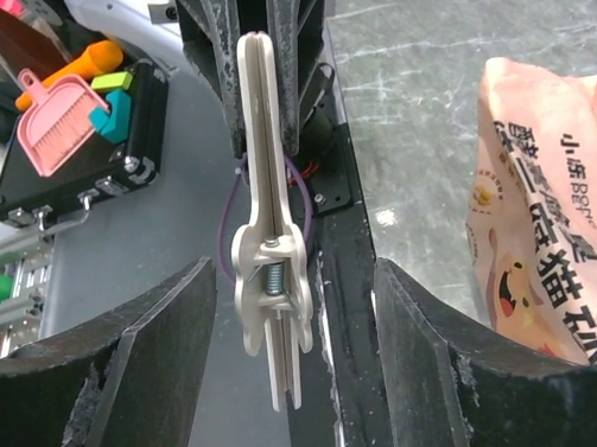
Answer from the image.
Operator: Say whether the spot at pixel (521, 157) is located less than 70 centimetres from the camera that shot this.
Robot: yes
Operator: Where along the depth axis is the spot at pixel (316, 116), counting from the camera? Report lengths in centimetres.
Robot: 53 centimetres
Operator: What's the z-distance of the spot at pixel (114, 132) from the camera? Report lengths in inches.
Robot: 26 inches
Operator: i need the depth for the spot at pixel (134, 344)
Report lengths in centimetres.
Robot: 8 centimetres
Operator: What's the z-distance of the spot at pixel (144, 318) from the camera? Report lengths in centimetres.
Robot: 10 centimetres
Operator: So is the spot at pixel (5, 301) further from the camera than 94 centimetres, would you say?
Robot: no
